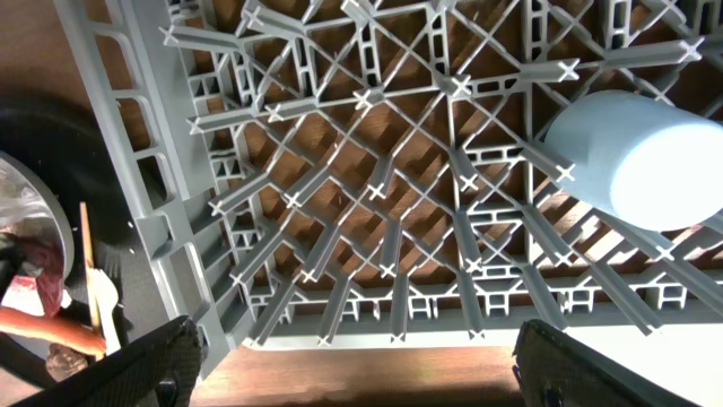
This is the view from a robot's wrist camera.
Q: Taking the spot at (77, 17) as the closer one, how much farther is the spot at (432, 83) in cm?
A: Just about 6.0 centimetres.
Q: Taking the spot at (44, 32) as the closer one, how much farther is the spot at (31, 241) in cm?
A: Just about 5.6 centimetres.
Q: Taking the spot at (462, 78) as the closer one, how much farther is the spot at (201, 133) in cm?
A: Just about 4.6 centimetres.
Q: What's the depth of the spot at (441, 380) in this frame in cm?
A: Roughly 37.2 centimetres from the viewpoint.
Q: Say how far the spot at (44, 32) is from the spot at (462, 78). Answer in cm.
A: Around 35.7 centimetres.
